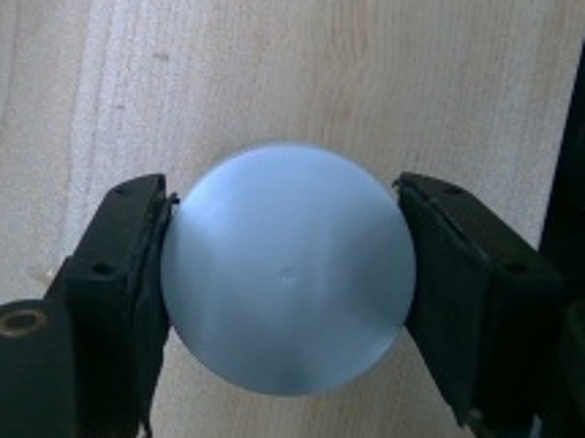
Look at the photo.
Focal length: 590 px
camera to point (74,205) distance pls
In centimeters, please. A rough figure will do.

about 14 cm

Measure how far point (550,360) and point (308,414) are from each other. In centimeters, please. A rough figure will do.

about 9 cm

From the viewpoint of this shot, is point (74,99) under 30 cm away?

yes

